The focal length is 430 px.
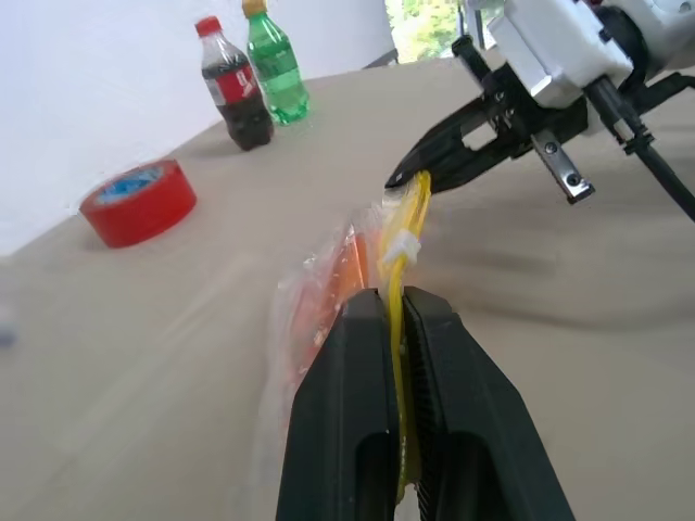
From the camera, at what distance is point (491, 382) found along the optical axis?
0.066 metres

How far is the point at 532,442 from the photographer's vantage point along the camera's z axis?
0.060 m

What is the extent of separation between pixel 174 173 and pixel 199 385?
0.286m

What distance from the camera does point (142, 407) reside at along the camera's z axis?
242mm

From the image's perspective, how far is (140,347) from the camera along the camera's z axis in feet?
0.948

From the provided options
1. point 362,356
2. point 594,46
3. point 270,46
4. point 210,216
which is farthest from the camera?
point 270,46

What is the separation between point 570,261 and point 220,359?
0.207m

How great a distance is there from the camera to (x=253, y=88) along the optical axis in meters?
0.527

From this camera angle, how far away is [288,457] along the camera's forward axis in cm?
5.9

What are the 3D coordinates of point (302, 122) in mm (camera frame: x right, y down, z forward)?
(-64, -200, 604)

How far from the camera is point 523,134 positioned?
0.215 meters

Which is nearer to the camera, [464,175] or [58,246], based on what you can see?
[464,175]

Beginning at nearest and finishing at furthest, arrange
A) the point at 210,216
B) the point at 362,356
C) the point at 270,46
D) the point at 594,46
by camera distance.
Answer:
the point at 362,356 < the point at 594,46 < the point at 210,216 < the point at 270,46

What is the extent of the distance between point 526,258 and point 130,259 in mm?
356

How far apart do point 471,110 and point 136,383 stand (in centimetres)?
25.3

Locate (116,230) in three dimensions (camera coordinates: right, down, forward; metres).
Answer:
(-0.232, -0.033, 0.425)

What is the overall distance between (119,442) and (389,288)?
20.9cm

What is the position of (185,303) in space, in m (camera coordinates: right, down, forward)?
(-0.121, 0.030, 0.318)

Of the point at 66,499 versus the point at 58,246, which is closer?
the point at 66,499

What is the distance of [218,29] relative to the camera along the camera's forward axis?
489mm

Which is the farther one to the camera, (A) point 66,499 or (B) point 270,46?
(B) point 270,46

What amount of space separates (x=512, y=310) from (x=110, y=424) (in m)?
0.228

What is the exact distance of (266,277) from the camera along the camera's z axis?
312 millimetres
